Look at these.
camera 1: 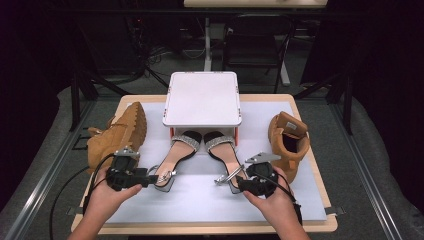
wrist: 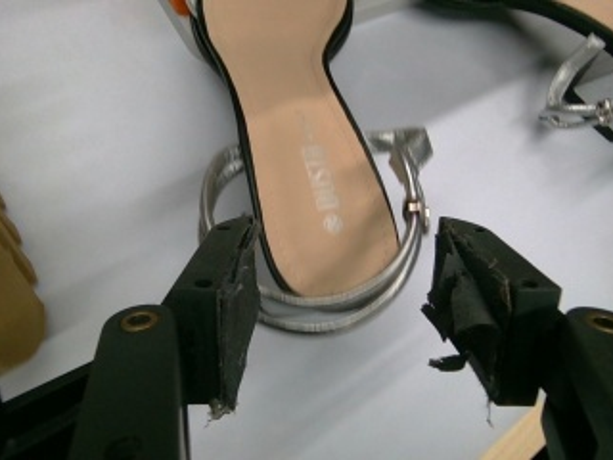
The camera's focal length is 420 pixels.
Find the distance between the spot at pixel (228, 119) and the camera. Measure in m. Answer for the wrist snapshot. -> About 0.219m.
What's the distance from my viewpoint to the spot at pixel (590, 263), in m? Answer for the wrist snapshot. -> About 0.237m.
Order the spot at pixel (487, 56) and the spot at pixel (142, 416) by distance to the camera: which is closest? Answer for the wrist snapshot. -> The spot at pixel (142, 416).
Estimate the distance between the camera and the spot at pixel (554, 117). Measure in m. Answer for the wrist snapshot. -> About 0.256m.
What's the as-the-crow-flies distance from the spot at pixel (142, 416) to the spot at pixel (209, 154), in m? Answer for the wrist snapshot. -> About 0.172m.
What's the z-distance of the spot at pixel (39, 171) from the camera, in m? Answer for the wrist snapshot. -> About 0.191m.
